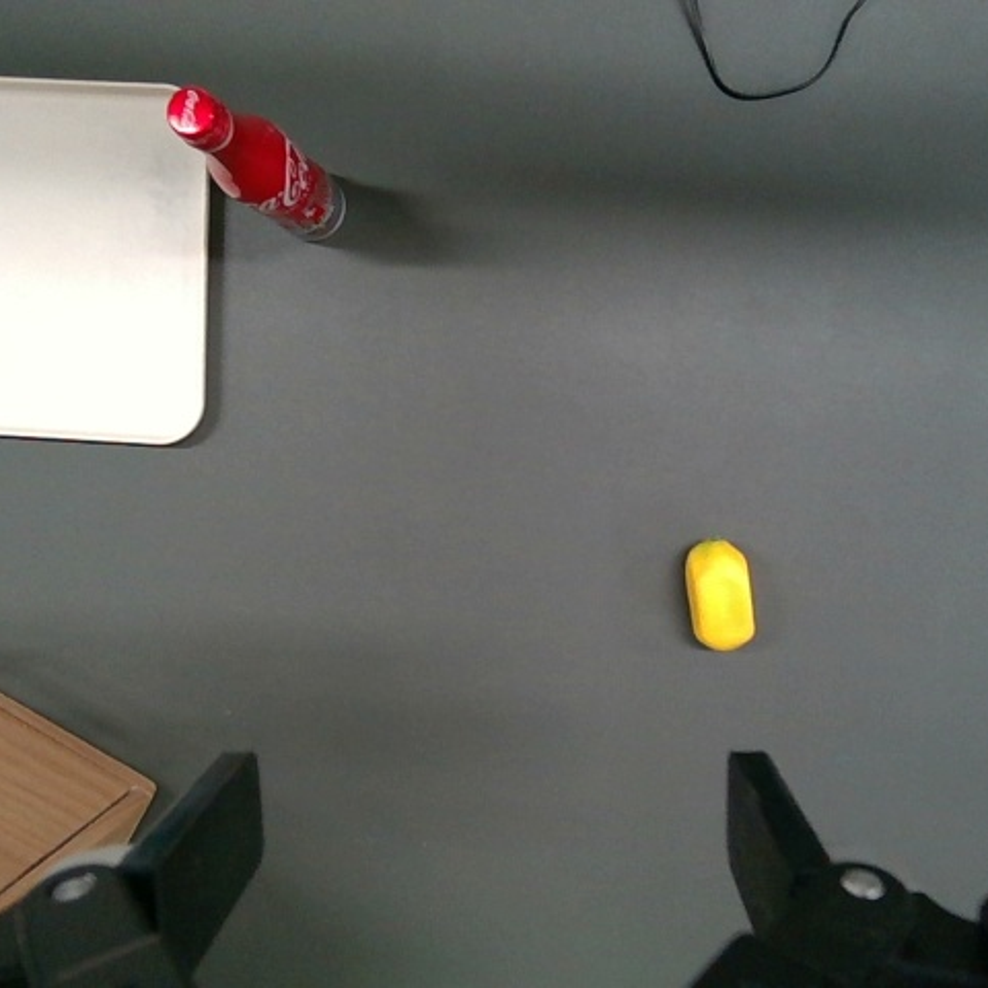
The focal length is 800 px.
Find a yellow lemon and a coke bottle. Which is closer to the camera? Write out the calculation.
Yellow lemon: at (717, 595), depth: about 55.9 cm
Coke bottle: at (258, 167), depth: about 46.5 cm
Compare the depths: 46.5 < 55.9
Closer to the camera: coke bottle
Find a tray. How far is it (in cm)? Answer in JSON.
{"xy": [11, 250], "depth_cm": 60.5}
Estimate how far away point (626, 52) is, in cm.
57.4
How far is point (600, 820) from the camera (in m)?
0.62
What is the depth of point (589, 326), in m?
0.59
